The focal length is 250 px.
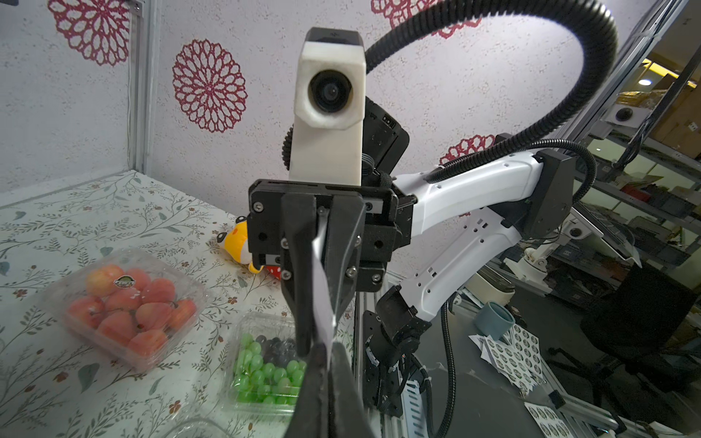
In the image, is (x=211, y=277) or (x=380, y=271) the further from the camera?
(x=211, y=277)

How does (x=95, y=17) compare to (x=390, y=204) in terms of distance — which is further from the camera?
(x=95, y=17)

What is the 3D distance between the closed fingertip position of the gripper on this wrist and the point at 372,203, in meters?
0.086

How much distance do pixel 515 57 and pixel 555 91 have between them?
11.5 cm

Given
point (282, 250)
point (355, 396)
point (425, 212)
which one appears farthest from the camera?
point (425, 212)

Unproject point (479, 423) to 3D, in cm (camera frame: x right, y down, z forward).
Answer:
(27.3, 36.3, 45.6)

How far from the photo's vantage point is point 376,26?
0.531 metres

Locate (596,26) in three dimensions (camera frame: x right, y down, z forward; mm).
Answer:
(101, -68, 94)

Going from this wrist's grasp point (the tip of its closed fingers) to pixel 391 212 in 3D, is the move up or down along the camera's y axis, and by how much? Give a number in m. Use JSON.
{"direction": "up", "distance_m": 0.052}

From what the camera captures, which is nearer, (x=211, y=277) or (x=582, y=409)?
(x=211, y=277)

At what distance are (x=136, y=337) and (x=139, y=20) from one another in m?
0.669

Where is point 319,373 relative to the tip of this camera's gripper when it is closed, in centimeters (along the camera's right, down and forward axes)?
(-0.4, -0.9, -2.6)

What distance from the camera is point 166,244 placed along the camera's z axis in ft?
1.733

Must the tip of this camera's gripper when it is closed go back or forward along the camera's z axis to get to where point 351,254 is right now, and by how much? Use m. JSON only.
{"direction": "forward", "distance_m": 0.026}

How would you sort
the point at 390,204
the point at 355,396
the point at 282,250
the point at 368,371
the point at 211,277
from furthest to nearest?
the point at 211,277 → the point at 368,371 → the point at 390,204 → the point at 282,250 → the point at 355,396

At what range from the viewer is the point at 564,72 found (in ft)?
1.697

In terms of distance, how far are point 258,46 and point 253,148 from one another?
0.227 m

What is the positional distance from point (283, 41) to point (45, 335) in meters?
0.643

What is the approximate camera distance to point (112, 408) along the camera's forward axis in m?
0.293

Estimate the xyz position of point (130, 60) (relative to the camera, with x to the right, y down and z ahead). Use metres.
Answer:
(-0.504, -0.363, 0.608)

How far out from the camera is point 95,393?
0.976 ft

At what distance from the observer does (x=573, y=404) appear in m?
0.550

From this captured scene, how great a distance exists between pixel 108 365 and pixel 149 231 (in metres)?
0.282

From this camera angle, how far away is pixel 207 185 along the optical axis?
742mm

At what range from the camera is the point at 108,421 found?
0.283 m

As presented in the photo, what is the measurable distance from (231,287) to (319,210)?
0.433 metres

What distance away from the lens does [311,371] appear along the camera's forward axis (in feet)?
0.230
